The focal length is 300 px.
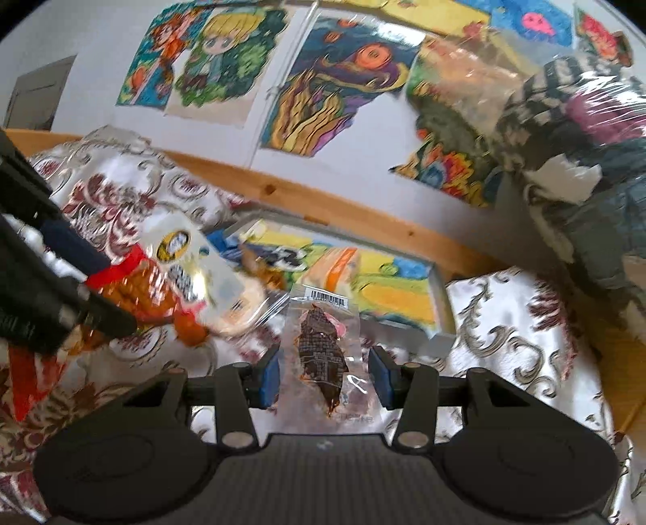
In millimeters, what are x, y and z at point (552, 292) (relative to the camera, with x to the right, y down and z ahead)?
(335, 19, 349)

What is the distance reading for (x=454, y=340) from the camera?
1.033ft

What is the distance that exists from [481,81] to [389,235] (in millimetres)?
426

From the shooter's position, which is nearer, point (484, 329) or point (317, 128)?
point (484, 329)

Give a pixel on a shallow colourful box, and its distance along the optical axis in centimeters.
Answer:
[403, 294], 45.5 centimeters

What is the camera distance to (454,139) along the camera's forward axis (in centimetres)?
53.7

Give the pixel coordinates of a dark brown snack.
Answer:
(324, 350)

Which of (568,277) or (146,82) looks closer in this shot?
(568,277)

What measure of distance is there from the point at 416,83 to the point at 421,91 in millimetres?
22

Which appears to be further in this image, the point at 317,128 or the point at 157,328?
the point at 317,128

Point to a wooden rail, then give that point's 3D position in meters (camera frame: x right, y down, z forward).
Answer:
[324,202], at (-0.004, -0.144, 0.545)

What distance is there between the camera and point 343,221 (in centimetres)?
54.7

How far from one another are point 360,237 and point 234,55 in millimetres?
554

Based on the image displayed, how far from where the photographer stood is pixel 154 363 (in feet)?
0.792

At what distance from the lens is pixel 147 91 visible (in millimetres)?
608

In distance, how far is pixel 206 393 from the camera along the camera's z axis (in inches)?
3.35

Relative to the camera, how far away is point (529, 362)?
26.0 centimetres

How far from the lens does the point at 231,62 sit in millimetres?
563

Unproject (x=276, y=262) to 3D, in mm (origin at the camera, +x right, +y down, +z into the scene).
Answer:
(-76, -27, 460)

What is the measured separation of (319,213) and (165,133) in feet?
1.590
